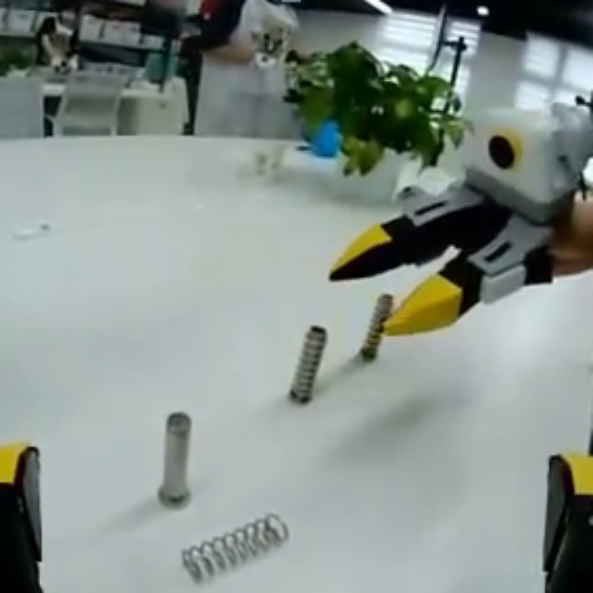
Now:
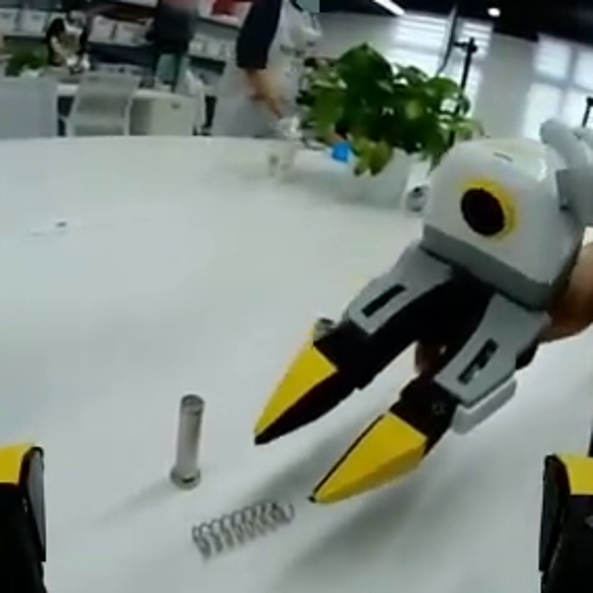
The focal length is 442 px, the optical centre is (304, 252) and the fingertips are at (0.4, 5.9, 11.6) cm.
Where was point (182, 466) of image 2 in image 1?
[170, 485]
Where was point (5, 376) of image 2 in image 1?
out of view
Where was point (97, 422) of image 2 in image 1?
[87, 428]
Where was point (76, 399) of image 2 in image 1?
[64, 405]
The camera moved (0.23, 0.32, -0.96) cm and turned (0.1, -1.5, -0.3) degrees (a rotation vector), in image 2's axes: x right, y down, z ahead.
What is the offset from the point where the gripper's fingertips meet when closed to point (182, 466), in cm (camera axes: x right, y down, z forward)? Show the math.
Match in image 1: (170, 485)
Lens distortion: too large to triangulate
Depth ≈ 20.2 cm
Right of the camera ≈ -6.2 cm
Down from the camera ≈ 11.0 cm
From the fingertips = (right, down, depth) − fingertips = (-6.2, 11.0, 20.2) − (0.4, 5.9, 11.6) = (-6.6, 5.1, 8.6) cm
Between the fingers? no
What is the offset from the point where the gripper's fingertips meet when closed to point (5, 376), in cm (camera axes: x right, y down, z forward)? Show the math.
Match in image 1: out of view, so can't triangulate
Depth ≈ 23.6 cm
Right of the camera ≈ -19.8 cm
Down from the camera ≈ 8.2 cm
From the fingertips = (right, down, depth) − fingertips = (-19.8, 8.2, 23.6) − (0.4, 5.9, 11.6) = (-20.2, 2.3, 12.0) cm
Between the fingers? no
